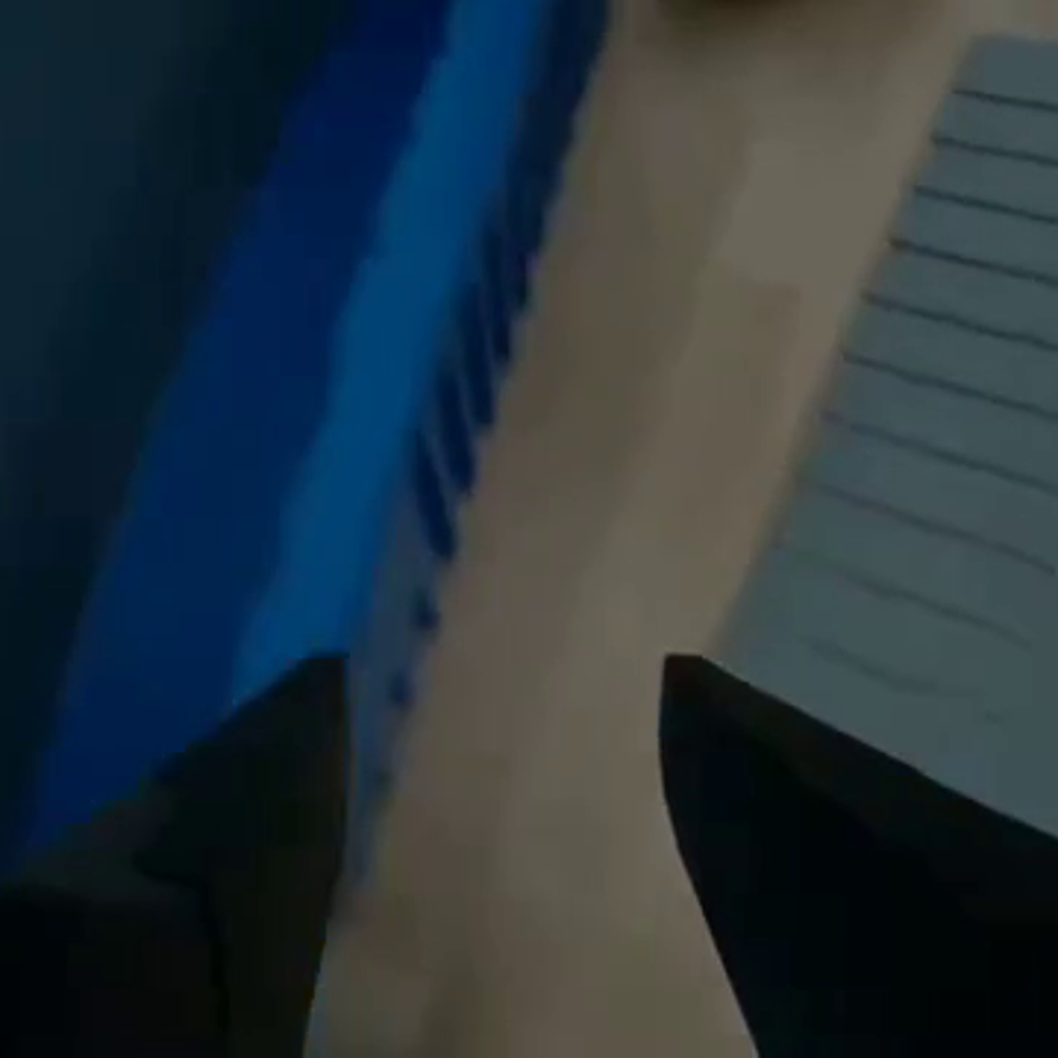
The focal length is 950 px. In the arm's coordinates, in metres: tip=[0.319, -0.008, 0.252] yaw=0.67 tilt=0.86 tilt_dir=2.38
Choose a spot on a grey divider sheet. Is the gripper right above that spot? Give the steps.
Grey divider sheet: at (1044, 598)
Going straight down, the gripper lands at: (579, 937)
Offset right in the picture ≈ 0.176 m
Offset up in the picture ≈ 0.109 m
Picture right, in the arm's axes = (cos(yaw), sin(yaw)) = (cos(0.67), sin(0.67)) = (0.784, 0.621)
Picture up, in the arm's axes = (-sin(yaw), cos(yaw)) = (-0.621, 0.784)
Move = offset right * picture right + offset up * picture up = 0.176 * (0.784, 0.621) + 0.109 * (-0.621, 0.784) = (0.070, 0.195) m
Goal = tip + move = (0.319, -0.008) + (0.070, 0.195) = (0.389, 0.187) m
Distance to move = sqrt(0.070^2 + 0.195^2) = 0.207 m
Lined up (within 0.02 m)? 0.207 >= 0.02, so no
